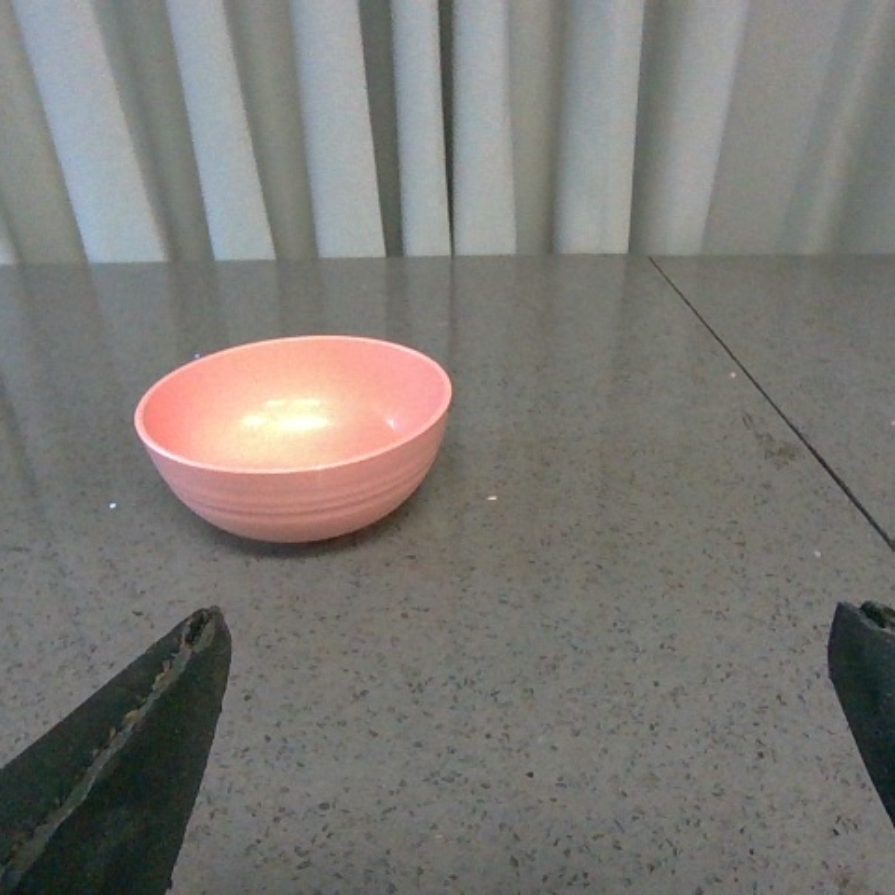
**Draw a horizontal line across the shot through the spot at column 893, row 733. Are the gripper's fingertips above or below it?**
The gripper's fingertips appear above the spot at column 893, row 733 in the shot.

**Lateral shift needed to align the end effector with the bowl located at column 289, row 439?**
Something like 9.1 cm to the left.

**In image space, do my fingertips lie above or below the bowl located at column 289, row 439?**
The fingertips appear below the bowl located at column 289, row 439 in the shot.

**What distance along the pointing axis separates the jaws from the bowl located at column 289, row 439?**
About 26.4 cm, forward only.

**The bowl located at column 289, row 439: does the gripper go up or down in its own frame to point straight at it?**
It's down in the gripper's frame.

